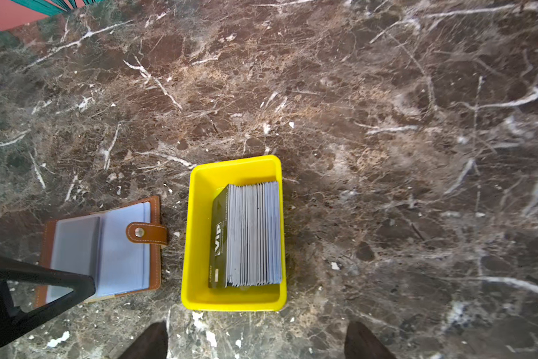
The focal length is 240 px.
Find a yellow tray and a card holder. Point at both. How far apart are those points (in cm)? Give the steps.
Yellow tray: at (255, 170), depth ≈ 24.0 cm
Card holder: at (143, 231), depth ≈ 25.0 cm
Offset in the image plane ≈ 13.3 cm
Depth offset = 25.0 - 24.0 = 1.0 cm
Distance = sqrt(offset in the image plane^2 + depth offset^2) = sqrt(13.3^2 + 1.0^2) = 13.3 cm
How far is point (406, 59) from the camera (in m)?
0.27
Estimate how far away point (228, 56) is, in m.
0.34
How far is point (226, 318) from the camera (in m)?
0.24
